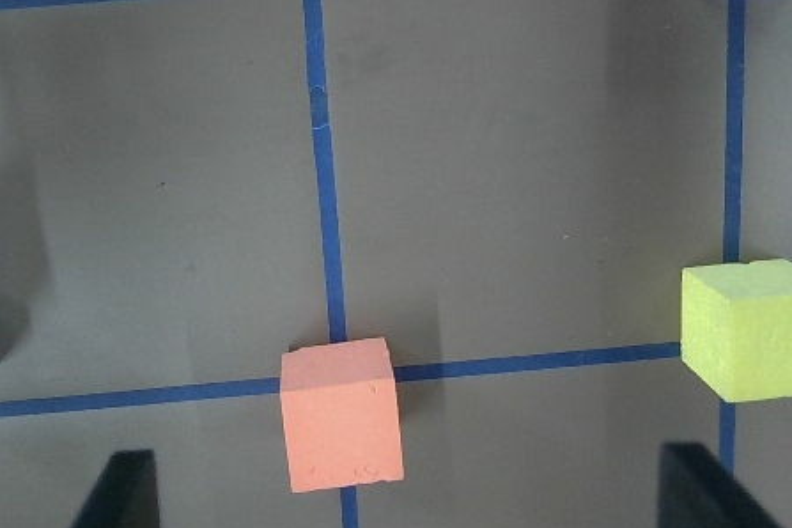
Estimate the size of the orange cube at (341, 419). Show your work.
Physical size ≈ 7.8 cm
Edge pixels: (332, 343), (349, 484)
Size in the image = sqrt((349 - 332)^2 + (484 - 343)^2) = 142 px
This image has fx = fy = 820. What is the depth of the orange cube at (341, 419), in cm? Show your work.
Depth = focal length * physical size / size in the image = 820 * 7.8 / 142 = 45.0 cm
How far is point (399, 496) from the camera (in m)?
0.514
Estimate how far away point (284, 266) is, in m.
0.482
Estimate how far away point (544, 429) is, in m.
0.508
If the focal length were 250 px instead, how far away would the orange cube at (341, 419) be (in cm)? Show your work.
Depth = focal length * physical size / size in the image = 250 * 7.8 / 142 = 13.7 cm
